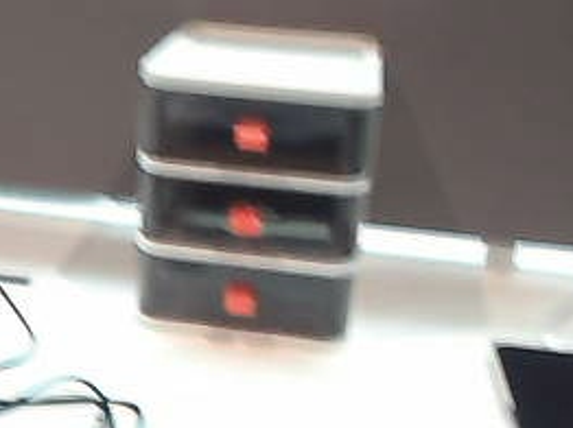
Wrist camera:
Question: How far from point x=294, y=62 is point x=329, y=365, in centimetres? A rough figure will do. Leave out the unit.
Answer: 18

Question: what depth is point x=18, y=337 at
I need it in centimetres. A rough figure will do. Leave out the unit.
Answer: 56

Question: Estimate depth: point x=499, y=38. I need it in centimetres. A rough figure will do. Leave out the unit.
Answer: 69

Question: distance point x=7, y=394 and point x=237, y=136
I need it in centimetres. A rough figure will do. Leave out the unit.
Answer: 19

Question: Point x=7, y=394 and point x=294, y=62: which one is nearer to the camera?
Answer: point x=7, y=394

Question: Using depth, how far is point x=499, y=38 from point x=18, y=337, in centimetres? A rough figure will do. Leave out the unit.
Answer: 37

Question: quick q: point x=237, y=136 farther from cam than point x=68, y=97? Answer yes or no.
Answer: No

